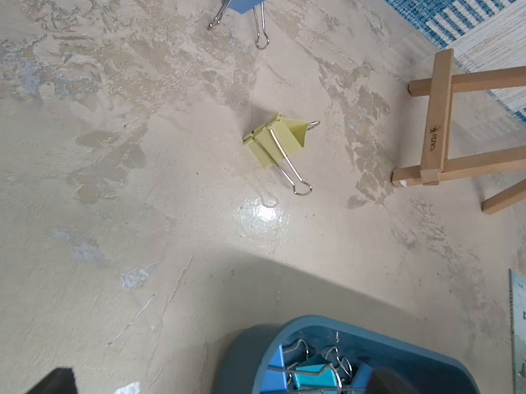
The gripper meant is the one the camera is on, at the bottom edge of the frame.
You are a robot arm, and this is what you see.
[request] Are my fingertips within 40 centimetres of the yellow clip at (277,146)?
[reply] Yes
